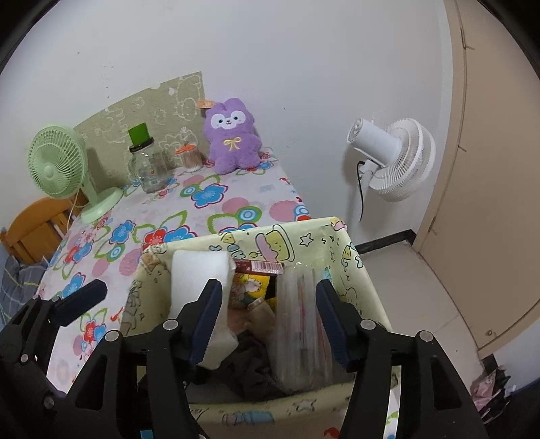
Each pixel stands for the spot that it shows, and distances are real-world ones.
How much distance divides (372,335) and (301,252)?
13.9 cm

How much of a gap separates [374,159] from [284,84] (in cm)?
35.6

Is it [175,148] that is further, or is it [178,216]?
[175,148]

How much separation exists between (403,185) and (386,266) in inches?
30.09

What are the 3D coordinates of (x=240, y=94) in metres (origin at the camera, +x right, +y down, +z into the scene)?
(-0.083, -0.400, 0.510)

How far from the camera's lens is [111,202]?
490 millimetres

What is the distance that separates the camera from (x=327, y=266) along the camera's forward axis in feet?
0.678

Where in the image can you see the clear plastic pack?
(300, 324)

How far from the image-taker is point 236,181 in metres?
0.469

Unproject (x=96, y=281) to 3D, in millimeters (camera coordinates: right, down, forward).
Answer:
(-136, 40, 119)

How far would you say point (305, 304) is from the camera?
6.38 inches

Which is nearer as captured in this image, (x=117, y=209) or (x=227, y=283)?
(x=227, y=283)

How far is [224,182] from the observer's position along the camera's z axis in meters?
0.475

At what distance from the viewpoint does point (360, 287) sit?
139mm

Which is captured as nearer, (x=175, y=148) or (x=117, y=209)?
(x=117, y=209)

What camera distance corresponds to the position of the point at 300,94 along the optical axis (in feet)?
1.764

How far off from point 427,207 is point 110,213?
1.446 metres

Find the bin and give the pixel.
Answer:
[304, 243]

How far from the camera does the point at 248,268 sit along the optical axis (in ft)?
0.604
